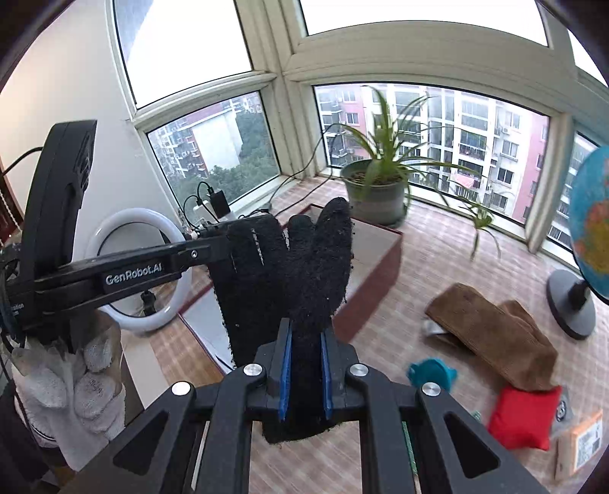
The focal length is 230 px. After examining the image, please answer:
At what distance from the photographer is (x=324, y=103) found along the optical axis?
1.890ft

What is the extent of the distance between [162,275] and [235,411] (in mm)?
72

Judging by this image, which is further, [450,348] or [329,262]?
[450,348]

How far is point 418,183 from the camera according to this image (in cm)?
55.9

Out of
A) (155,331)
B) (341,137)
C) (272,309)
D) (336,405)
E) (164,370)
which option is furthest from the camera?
(341,137)

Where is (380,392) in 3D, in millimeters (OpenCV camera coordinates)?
(24, 41, 64)

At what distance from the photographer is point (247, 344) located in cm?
15.0

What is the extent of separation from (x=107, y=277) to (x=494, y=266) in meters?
0.546

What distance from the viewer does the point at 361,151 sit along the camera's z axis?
621 millimetres

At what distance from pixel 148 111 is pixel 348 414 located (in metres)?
0.585

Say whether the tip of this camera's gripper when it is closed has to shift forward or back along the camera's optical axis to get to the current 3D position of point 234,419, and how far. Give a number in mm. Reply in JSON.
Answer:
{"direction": "back", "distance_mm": 77}

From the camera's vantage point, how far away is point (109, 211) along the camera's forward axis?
0.349 m

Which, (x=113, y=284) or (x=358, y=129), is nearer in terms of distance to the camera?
(x=113, y=284)

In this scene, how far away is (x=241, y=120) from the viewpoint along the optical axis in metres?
0.566

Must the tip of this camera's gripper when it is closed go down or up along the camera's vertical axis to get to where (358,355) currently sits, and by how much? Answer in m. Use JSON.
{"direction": "down", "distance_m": 0.096}

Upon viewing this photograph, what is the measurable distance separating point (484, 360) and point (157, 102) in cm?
78.7

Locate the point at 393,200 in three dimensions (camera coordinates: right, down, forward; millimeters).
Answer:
(179, -130, 442)

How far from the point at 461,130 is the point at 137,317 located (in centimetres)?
81.1

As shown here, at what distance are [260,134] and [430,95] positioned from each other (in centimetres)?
49.6

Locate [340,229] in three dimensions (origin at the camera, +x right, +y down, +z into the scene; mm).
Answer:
(22, -21, 142)

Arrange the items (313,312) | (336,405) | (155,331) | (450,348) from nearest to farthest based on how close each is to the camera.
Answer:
(336,405)
(313,312)
(450,348)
(155,331)

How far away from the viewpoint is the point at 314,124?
0.629 m

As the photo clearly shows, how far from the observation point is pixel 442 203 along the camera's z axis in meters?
0.507

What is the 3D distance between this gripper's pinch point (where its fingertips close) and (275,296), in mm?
42

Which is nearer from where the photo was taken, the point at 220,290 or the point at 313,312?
the point at 313,312

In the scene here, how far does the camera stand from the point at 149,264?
0.090 m

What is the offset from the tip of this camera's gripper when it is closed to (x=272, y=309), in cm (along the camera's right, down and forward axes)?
(-2.4, -0.6, 2.9)
